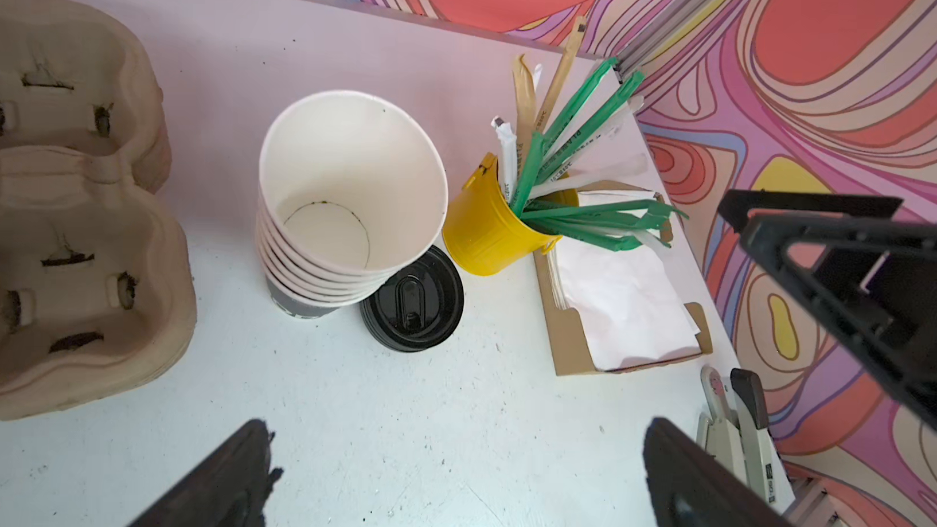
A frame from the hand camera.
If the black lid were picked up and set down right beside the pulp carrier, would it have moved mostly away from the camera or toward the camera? toward the camera
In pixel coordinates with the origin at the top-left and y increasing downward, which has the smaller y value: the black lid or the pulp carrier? the pulp carrier
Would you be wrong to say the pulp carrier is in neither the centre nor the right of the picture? no
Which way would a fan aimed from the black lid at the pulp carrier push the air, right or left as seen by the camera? left
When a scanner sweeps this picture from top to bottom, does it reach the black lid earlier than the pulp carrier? no
